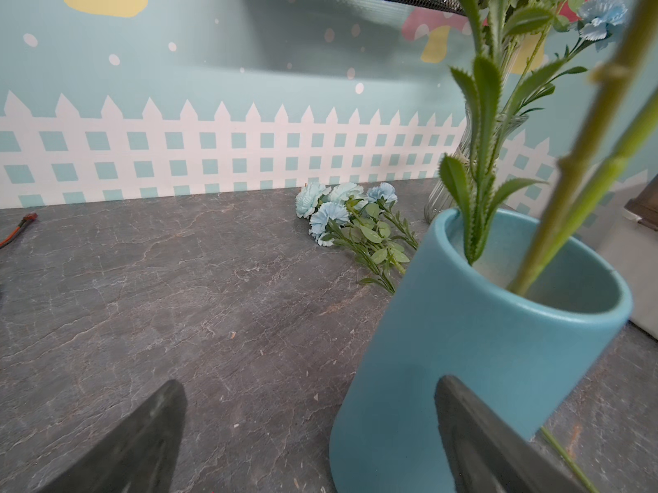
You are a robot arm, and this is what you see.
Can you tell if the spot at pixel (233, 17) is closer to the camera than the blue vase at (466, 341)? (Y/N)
N
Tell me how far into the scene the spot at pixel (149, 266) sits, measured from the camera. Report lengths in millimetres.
365mm
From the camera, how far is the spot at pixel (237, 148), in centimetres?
56.1cm
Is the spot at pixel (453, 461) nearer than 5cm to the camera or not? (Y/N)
N
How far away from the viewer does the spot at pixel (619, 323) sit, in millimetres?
96mm
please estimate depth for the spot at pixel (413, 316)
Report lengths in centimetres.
12.7cm
